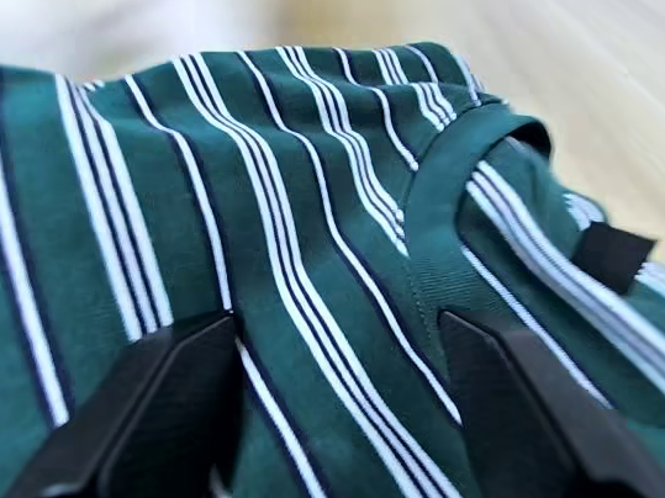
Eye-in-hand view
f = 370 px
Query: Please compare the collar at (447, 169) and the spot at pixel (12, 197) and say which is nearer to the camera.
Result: It looks like the spot at pixel (12, 197) is nearer.
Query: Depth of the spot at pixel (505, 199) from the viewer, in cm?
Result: It's roughly 11.9 cm from the lens.
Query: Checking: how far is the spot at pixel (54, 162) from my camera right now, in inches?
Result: I'd estimate 3.7 in.
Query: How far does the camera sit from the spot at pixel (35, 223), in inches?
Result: 3.4 in.
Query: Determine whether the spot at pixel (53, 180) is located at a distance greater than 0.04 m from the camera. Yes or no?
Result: Yes
